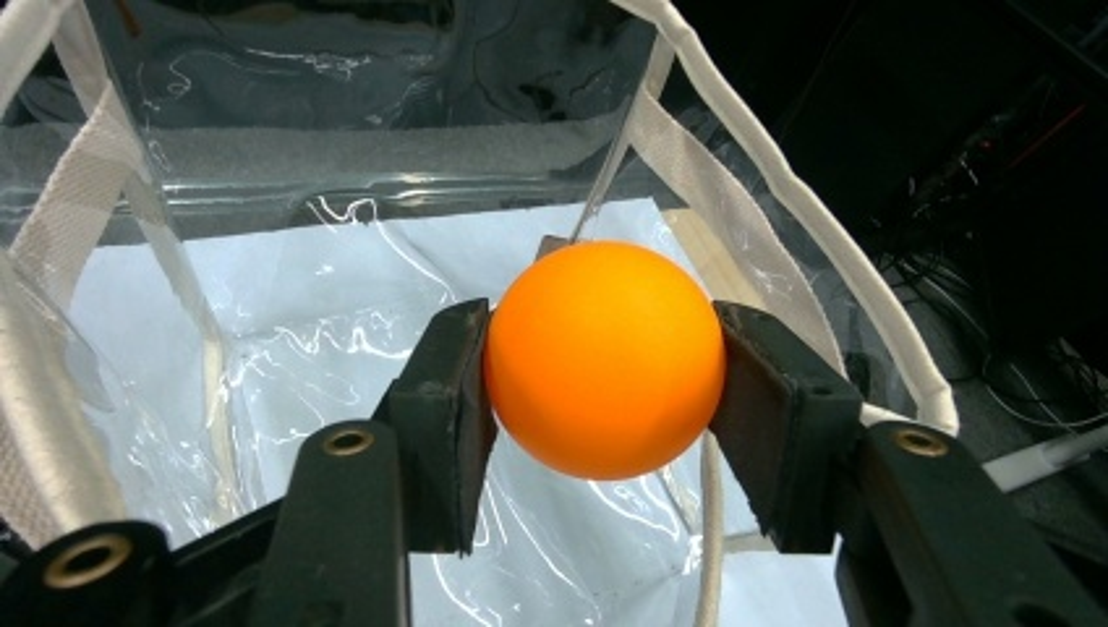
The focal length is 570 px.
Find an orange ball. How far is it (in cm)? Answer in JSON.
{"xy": [604, 367], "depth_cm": 8.1}
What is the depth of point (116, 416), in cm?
28.2
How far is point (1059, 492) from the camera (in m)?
1.284
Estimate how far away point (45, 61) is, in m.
0.166
